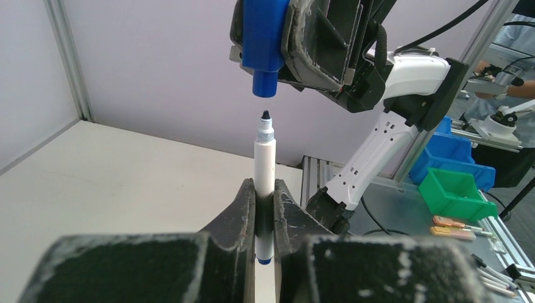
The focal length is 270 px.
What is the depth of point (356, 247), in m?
0.034
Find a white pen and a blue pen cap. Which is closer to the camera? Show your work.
White pen: at (265, 158), depth ≈ 11.4 cm
Blue pen cap: at (264, 44), depth ≈ 8.3 cm
Comparison: 8.3 < 11.4
Closer to the camera: blue pen cap
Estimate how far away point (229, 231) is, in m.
0.077
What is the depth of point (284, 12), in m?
0.081
